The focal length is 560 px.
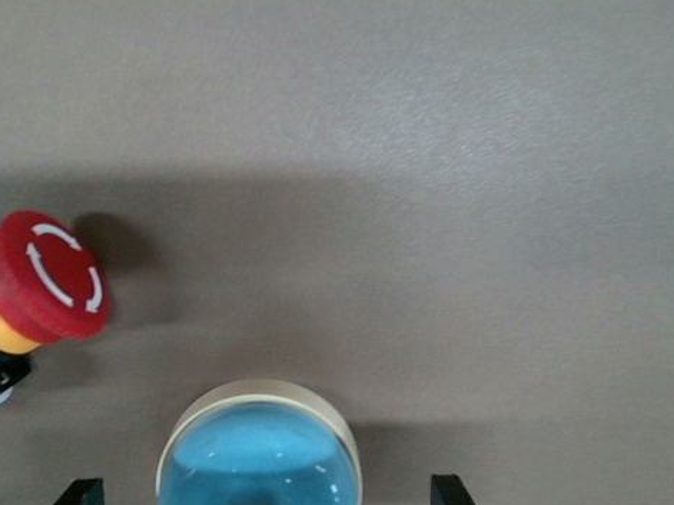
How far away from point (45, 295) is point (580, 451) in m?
0.169

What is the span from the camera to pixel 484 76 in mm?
164

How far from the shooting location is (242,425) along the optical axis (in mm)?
149

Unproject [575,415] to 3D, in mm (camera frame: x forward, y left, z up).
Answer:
(180, -77, -53)

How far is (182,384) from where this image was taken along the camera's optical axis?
0.171 m

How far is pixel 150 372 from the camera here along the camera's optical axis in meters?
0.170

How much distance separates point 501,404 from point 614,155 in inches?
3.26

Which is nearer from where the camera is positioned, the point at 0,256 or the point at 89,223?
the point at 0,256

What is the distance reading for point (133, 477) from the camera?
174mm

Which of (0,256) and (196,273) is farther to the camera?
(196,273)

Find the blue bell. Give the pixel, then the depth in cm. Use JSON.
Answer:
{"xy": [256, 494], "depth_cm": 14.0}

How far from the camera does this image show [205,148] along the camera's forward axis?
162 millimetres

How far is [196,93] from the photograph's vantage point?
160 mm

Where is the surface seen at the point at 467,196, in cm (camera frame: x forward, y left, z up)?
(16.8, -3.8, 1.6)

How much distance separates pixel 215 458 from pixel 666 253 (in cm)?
14.7

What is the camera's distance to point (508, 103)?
165mm

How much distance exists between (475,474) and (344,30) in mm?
144
